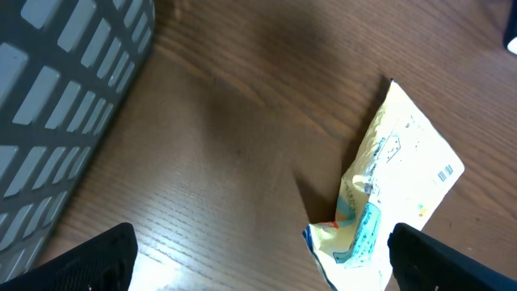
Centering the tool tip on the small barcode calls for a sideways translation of 19.1 centimetres to the right.
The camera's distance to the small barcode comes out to 26.7 centimetres.
